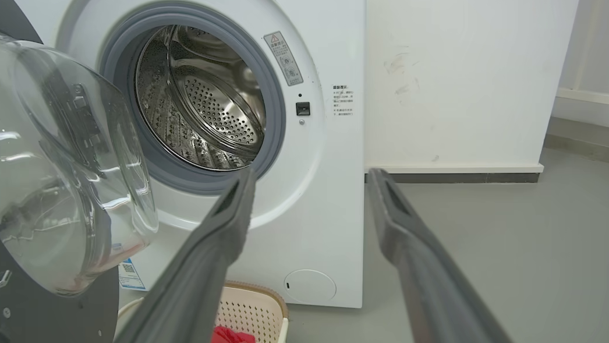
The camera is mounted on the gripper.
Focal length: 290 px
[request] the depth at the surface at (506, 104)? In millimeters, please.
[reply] 946 mm
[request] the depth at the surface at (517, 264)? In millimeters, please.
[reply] 739 mm
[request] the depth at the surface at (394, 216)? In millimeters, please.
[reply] 86 mm
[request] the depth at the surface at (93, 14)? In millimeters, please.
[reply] 442 mm
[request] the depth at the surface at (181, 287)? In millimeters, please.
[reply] 67 mm
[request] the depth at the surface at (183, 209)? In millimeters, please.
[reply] 595 mm
